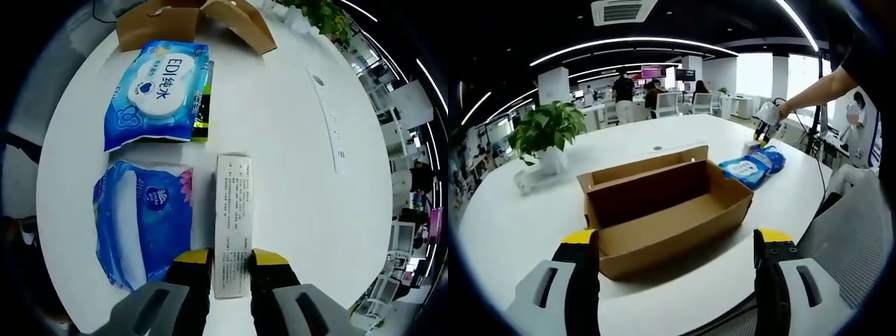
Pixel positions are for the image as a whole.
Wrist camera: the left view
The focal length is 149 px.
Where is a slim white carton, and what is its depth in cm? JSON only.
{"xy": [232, 224], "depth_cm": 10.4}
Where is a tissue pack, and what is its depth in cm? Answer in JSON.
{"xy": [145, 221], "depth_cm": 8.7}
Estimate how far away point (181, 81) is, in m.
0.135
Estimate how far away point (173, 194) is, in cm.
10.3
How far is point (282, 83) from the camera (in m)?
0.227
